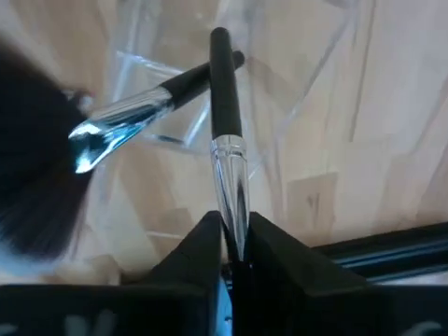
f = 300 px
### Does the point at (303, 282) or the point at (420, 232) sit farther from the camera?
The point at (420, 232), I'd say.

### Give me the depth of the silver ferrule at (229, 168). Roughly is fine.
Its depth is about 0.09 metres.

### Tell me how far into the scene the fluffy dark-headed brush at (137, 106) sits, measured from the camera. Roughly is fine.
The camera is 0.10 metres from the fluffy dark-headed brush at (137, 106).

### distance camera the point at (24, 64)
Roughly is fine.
Around 0.17 metres.

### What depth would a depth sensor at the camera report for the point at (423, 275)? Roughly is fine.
The camera is 0.37 metres from the point at (423, 275).

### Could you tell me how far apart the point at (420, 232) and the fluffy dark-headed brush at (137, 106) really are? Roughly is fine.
I'd say 0.34 metres.

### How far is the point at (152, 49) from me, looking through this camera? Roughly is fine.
About 0.17 metres from the camera.

